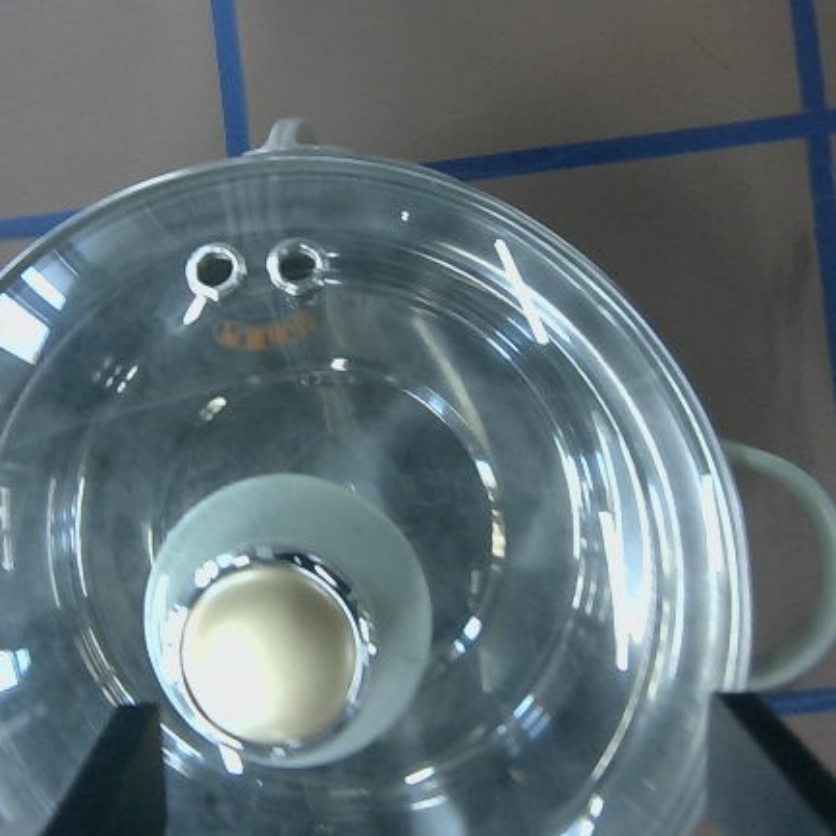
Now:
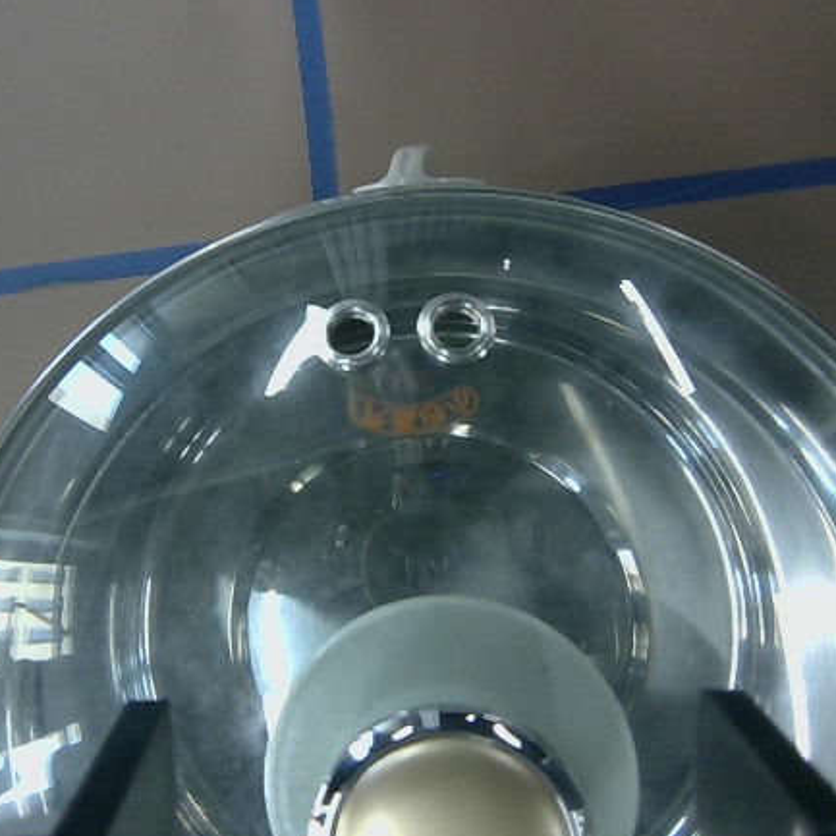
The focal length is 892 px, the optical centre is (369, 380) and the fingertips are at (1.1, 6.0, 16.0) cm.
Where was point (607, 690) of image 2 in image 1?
[409, 550]
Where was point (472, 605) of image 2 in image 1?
[306, 480]
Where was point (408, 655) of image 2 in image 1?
[247, 509]
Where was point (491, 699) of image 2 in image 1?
[313, 545]
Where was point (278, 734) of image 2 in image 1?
[154, 579]
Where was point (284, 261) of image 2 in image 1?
[169, 214]
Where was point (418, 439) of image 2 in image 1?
[308, 372]
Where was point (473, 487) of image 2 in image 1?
[357, 412]
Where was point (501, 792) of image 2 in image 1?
[312, 609]
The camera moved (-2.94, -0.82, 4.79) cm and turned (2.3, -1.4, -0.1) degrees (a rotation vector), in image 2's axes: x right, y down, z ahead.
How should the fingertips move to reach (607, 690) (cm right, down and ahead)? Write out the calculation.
Same point in image 1: (409, 550)
Lens distortion: small
Corrected for the turn = (409, 550) rotated by (-2.3, 1.4, 0.1) degrees = (431, 588)
Shift in x = 431 − 607 = -176 px
Pixels from centre = 431 − 369 = 62 px
Depth = (focal length × move right − pixels from centre × move ahead) ÷ shift = (892 × (-2.94) − 62 × 4.79) ÷ (-176) = (-2622.48 − 296.98) ÷ (-176) = -2919.46 ÷ (-176) = 16.6 cm
Right of the camera = (x − centre x) × depth ÷ focal length = (607 − 369) × 16.6 ÷ 892 = 4.4 cm
Down from the camera = (y − centre y) × depth ÷ focal length = (690 − 380) × 16.6 ÷ 892 = 5.8 cm
Offset = (right, down, depth) − fingertips = (4.4, 5.8, 16.6) − (1.1, 6.0, 16.0) = (3.3, -0.2, 0.6) cm
Would closing now pinch that exact spot? maybe
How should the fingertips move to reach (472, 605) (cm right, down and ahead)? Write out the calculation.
Same point in image 1: (306, 480)
Lens distortion: small
Corrected for the turn = (306, 480) rotated by (-2.3, 1.4, 0.1) degrees = (327, 516)
Shift in x = 327 − 472 = -145 px
Pixels from centre = 327 − 369 = -42 px
Depth = (focal length × move right − pixels from centre × move ahead) ÷ shift = (892 × (-2.94) − (-42) × 4.79) ÷ (-145) = (-2622.48 − (-201.18)) ÷ (-145) = -2421.3 ÷ (-145) = 16.7 cm
Right of the camera = (x − centre x) × depth ÷ focal length = (472 − 369) × 16.7 ÷ 892 = 1.9 cm
Down from the camera = (y − centre y) × depth ÷ focal length = (605 − 380) × 16.7 ÷ 892 = 4.2 cm
Offset = (right, down, depth) − fingertips = (1.9, 4.2, 16.7) − (1.1, 6.0, 16.0) = (0.8, -1.8, 0.7) cm
Would closing now pinch that exact spot? maybe
